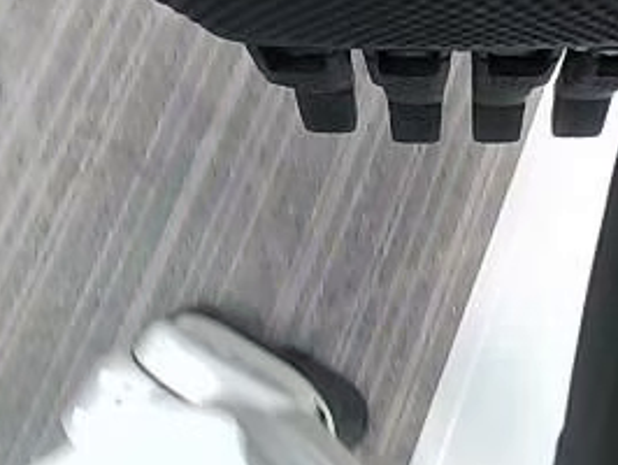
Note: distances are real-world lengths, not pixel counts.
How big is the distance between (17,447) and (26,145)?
25.3 cm

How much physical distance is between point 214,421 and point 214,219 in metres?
0.49

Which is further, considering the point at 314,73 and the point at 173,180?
the point at 173,180

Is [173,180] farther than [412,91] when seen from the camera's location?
Yes

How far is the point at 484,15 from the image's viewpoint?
7.6cm

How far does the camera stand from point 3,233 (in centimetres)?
64.7

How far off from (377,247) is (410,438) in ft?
0.60

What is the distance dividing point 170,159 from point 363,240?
0.18 m

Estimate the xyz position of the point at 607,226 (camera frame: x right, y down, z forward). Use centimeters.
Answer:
(2.9, 0.0, 6.4)

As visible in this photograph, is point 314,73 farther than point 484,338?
No

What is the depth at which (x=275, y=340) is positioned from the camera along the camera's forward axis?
652mm

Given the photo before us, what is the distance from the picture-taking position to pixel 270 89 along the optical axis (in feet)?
2.15

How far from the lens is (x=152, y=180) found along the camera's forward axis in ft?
2.14

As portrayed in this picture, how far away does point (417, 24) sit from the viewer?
0.08m

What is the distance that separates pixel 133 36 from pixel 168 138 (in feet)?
0.31

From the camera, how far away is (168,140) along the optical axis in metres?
0.65

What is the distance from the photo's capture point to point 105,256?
64.9 centimetres

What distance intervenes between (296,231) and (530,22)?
58.0 cm

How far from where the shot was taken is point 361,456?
0.65 meters

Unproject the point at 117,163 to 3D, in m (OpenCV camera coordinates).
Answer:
(-0.161, -0.060, 0.651)

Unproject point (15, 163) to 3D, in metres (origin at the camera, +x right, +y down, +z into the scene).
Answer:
(-0.240, -0.058, 0.649)
